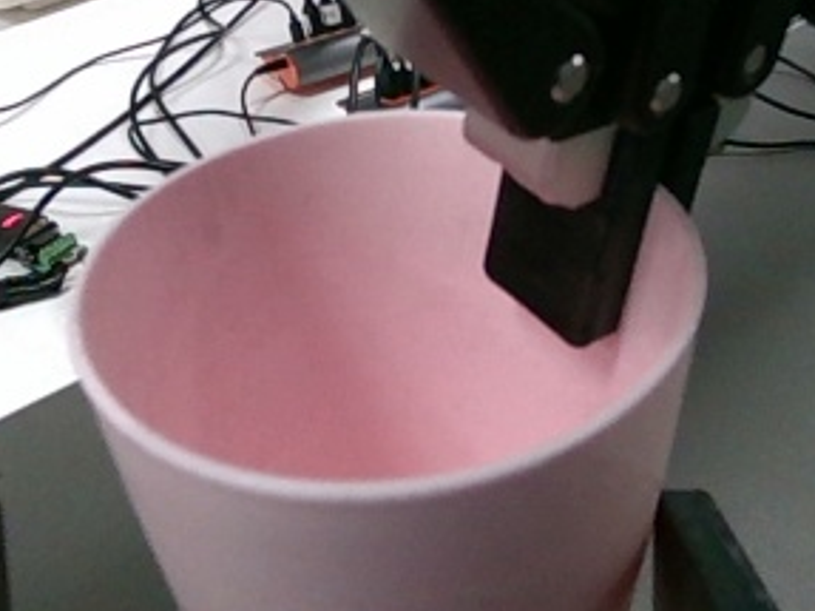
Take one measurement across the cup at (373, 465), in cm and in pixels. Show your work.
Actual span: about 7.2 cm
Edge pixels: (89, 396), (649, 532)
Apparent span = sqrt((649 - 89)^2 + (532 - 396)^2) = 576 px
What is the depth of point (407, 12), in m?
0.12
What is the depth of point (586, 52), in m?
0.13
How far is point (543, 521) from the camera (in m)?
0.12
